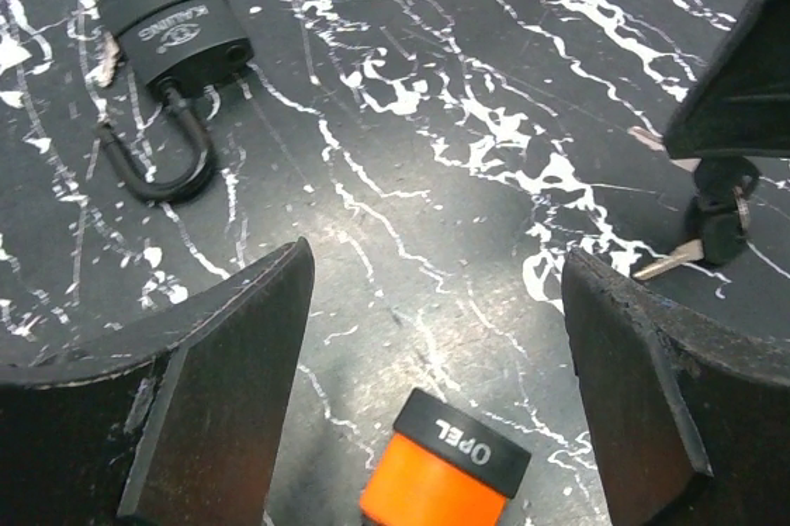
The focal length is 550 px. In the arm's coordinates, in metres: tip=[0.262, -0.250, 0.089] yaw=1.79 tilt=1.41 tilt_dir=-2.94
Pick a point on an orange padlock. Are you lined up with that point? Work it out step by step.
Orange padlock: at (444, 473)
Spot straight below the gripper: (417, 342)
Gap right in the picture ≈ 0.008 m
Gap up in the picture ≈ -0.048 m
Picture right, in the arm's axes = (cos(yaw), sin(yaw)) = (cos(1.79), sin(1.79)) = (-0.217, 0.976)
Picture up, in the arm's axes = (-sin(yaw), cos(yaw)) = (-0.976, -0.217)
Move = gap right × picture right + gap up × picture up = 0.008 × (-0.217, 0.976) + (-0.048) × (-0.976, -0.217) = (0.045, 0.018) m
New position = tip + move = (0.262, -0.250) + (0.045, 0.018) = (0.307, -0.232) m
Length of the move = √(0.045² + 0.018²) = 0.048 m
Lined up (within 0.02 m)? 0.048 ≥ 0.02, so no
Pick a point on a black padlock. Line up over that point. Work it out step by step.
Black padlock: at (179, 34)
Spot straight below the gripper: (417, 342)
Gap right in the picture ≈ -0.115 m
Gap up in the picture ≈ 0.131 m
Picture right, in the arm's axes = (cos(yaw), sin(yaw)) = (cos(1.79), sin(1.79)) = (-0.217, 0.976)
Picture up, in the arm's axes = (-sin(yaw), cos(yaw)) = (-0.976, -0.217)
Move = gap right × picture right + gap up × picture up = -0.115 × (-0.217, 0.976) + 0.131 × (-0.976, -0.217) = (-0.103, -0.141) m
New position = tip + move = (0.262, -0.250) + (-0.103, -0.141) = (0.159, -0.391) m
Length of the move = √((-0.103)² + (-0.141)²) = 0.175 m
Lined up before the move (within 0.02 m)? 0.175 ≥ 0.02, so no
